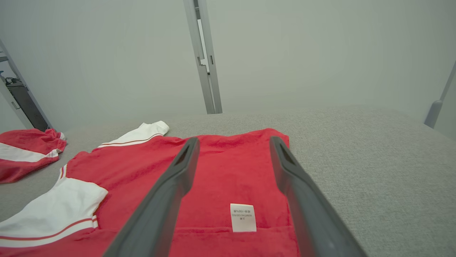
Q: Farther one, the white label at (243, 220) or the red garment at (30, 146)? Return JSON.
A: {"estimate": "red garment"}
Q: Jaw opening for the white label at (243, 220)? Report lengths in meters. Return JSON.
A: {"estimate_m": 0.026}
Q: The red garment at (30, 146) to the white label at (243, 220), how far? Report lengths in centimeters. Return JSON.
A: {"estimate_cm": 52.6}
